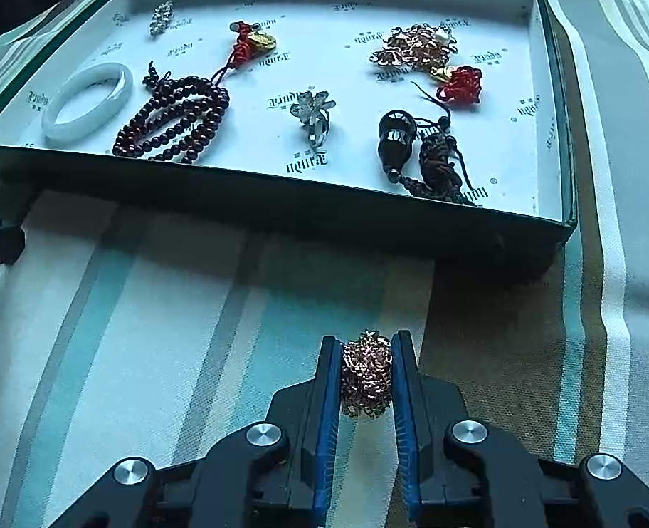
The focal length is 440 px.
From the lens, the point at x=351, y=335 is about 150 millimeters away.
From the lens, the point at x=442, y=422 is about 81 millimeters away.
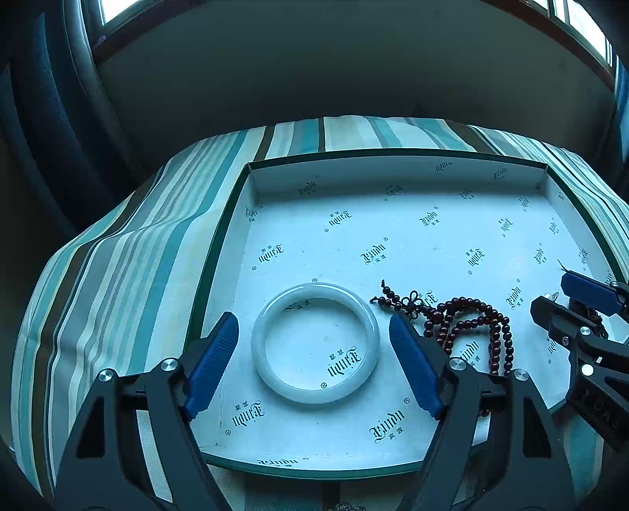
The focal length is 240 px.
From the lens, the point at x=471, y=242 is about 155 millimeters away.
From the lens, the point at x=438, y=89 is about 461 millimeters away.
